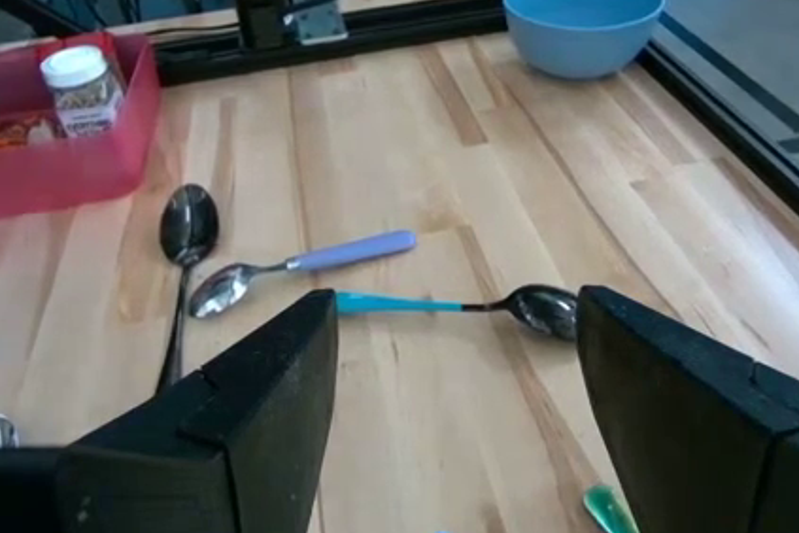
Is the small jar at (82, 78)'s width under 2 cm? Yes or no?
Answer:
no
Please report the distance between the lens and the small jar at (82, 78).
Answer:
46.8 cm
